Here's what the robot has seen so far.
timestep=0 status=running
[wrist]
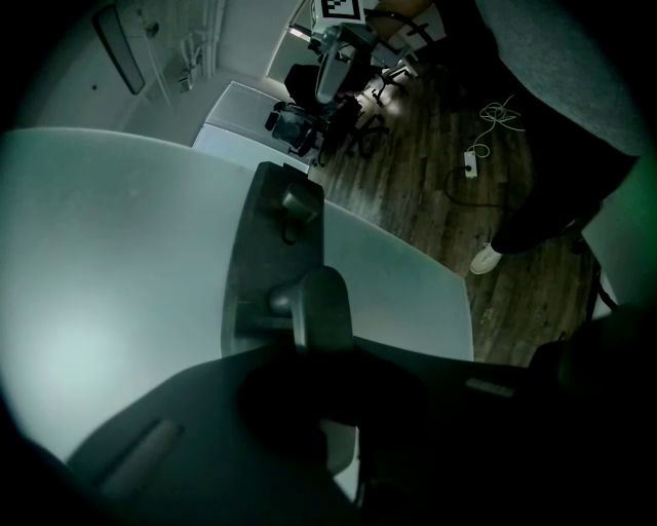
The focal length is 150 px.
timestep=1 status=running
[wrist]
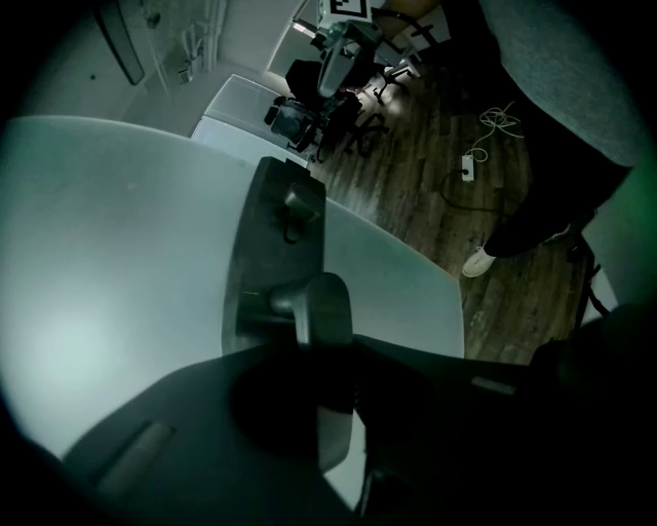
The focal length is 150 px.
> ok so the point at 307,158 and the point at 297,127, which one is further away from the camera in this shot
the point at 307,158
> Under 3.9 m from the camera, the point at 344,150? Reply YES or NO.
YES
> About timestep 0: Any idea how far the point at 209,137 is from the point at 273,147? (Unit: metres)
about 1.19 m
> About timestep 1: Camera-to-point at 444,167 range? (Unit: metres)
about 0.89 m
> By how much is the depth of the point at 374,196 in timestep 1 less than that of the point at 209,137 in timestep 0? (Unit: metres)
0.44 m
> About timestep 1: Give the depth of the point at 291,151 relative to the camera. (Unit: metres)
about 2.68 m
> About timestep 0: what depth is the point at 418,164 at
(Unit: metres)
about 1.07 m
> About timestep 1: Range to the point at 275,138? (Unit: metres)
about 2.45 m
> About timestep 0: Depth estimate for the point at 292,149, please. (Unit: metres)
about 2.49 m
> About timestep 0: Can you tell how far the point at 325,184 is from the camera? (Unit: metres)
about 2.32 m
